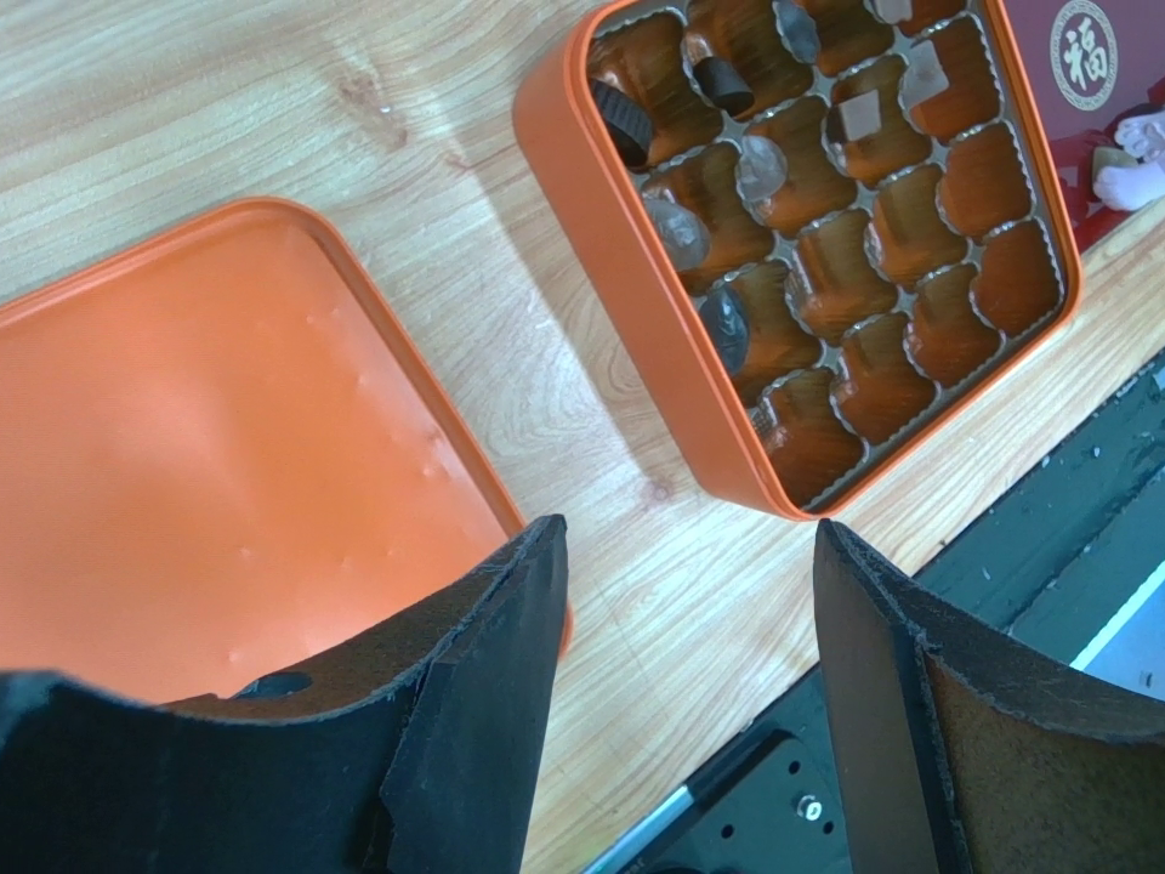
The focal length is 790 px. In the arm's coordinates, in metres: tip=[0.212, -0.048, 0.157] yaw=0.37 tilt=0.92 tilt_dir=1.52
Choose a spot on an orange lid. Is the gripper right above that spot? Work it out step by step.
Orange lid: at (205, 487)
Where the gripper would land: (502, 474)
Gap right in the image ~ -0.088 m
Gap up in the image ~ -0.001 m
Image right, in the arm's axes = (cos(yaw), sin(yaw)) = (cos(0.37), sin(0.37)) = (0.932, 0.362)
Image up, in the arm's axes = (-sin(yaw), cos(yaw)) = (-0.362, 0.932)
Move = gap right * image right + gap up * image up = -0.088 * (0.932, 0.362) + (-0.001) * (-0.362, 0.932) = (-0.082, -0.033) m
Target = tip + move = (0.212, -0.048) + (-0.082, -0.033) = (0.130, -0.081) m
Length of the move = sqrt((-0.082)**2 + (-0.033)**2) = 0.088 m
Lined up (within 0.02 m)? 0.088 >= 0.02, so no
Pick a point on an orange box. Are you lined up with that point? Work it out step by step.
Orange box: at (907, 240)
Where the gripper would land: (502, 474)
Gap right in the image ~ 0.175 m
Gap up in the image ~ 0.097 m
Image right, in the arm's axes = (cos(yaw), sin(yaw)) = (cos(0.37), sin(0.37)) = (0.932, 0.362)
Image up, in the arm's axes = (-sin(yaw), cos(yaw)) = (-0.362, 0.932)
Move = gap right * image right + gap up * image up = 0.175 * (0.932, 0.362) + 0.097 * (-0.362, 0.932) = (0.128, 0.154) m
Target = tip + move = (0.212, -0.048) + (0.128, 0.154) = (0.340, 0.106) m
Length of the move = sqrt(0.128**2 + 0.154**2) = 0.200 m
Lined up (within 0.02 m)? 0.200 >= 0.02, so no
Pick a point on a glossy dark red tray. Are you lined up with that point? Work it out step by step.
Glossy dark red tray: at (1106, 50)
Where the gripper would land: (502, 474)
Gap right in the image ~ 0.329 m
Gap up in the image ~ 0.218 m
Image right, in the arm's axes = (cos(yaw), sin(yaw)) = (cos(0.37), sin(0.37)) = (0.932, 0.362)
Image up, in the arm's axes = (-sin(yaw), cos(yaw)) = (-0.362, 0.932)
Move = gap right * image right + gap up * image up = 0.329 * (0.932, 0.362) + 0.218 * (-0.362, 0.932) = (0.228, 0.322) m
Target = tip + move = (0.212, -0.048) + (0.228, 0.322) = (0.440, 0.274) m
Length of the move = sqrt(0.228**2 + 0.322**2) = 0.395 m
Lined up (within 0.02 m)? 0.395 >= 0.02, so no
